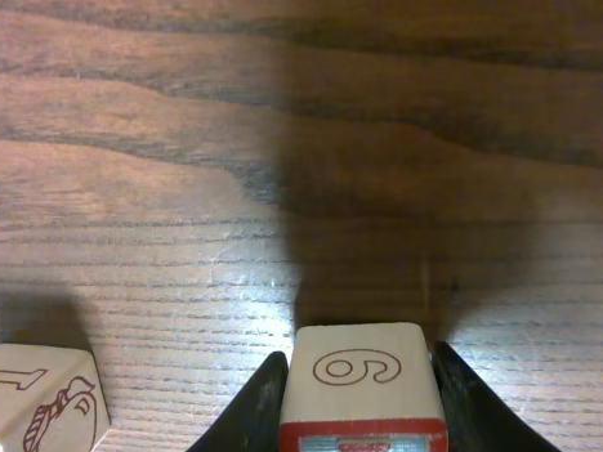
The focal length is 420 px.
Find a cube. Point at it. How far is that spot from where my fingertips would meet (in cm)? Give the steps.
Where the fingertips would meet: pixel (348, 383), depth ≈ 9.5 cm
Cube: pixel (362, 416), depth ≈ 7.3 cm
Ahead = object depth - fingertip depth = 7.3 - 9.5 = -2.2 cm
Right of the fingertips ≈ 0.3 cm
Down from the fingertips ≈ -0.2 cm
Distance = √(ahead² + right² + down²) = √((-2.2)² + 0.3² + (-0.2)²) = 2.2 cm
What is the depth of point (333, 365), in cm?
8.6
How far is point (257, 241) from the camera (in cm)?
9.8
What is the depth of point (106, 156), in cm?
9.5
